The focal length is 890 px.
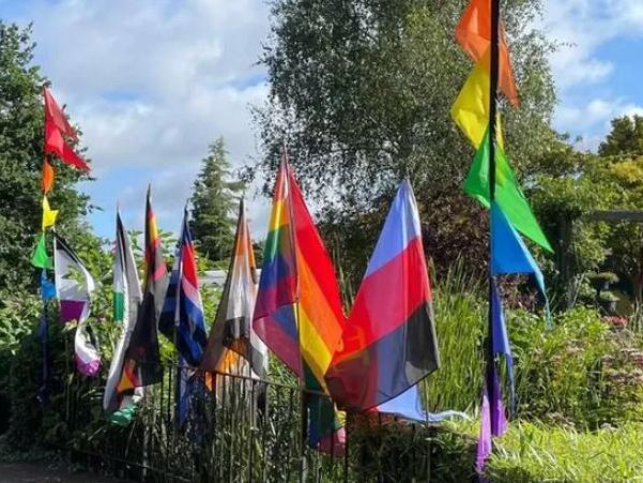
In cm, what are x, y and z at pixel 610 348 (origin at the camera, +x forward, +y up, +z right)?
(714, -85, 230)

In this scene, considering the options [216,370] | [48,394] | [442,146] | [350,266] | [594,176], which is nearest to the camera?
[216,370]

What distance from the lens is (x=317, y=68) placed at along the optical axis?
60.5 feet

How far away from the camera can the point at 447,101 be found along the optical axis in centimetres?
1731

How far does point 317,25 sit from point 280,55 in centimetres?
106

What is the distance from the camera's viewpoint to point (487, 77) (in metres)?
4.99

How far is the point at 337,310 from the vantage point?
5725mm

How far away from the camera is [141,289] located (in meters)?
8.19

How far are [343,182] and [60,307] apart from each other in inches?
393

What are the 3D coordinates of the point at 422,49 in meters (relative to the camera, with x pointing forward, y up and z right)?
(17.21, 3.70, 1.94)

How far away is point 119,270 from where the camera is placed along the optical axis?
837cm

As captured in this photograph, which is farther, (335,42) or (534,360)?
(335,42)

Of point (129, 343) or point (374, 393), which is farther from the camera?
point (129, 343)

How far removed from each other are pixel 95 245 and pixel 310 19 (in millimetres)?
9049

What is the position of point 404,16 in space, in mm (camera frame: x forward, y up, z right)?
(17813, 4495, 1668)

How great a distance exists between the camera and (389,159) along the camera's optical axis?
59.1 ft

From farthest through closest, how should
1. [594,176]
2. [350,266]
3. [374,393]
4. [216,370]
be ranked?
[594,176], [350,266], [216,370], [374,393]

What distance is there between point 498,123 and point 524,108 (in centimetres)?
1348

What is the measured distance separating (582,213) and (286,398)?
415 inches

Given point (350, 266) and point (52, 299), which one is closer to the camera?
point (52, 299)

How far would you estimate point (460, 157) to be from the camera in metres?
17.4

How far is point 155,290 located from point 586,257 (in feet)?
34.2

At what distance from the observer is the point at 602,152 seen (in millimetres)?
40079
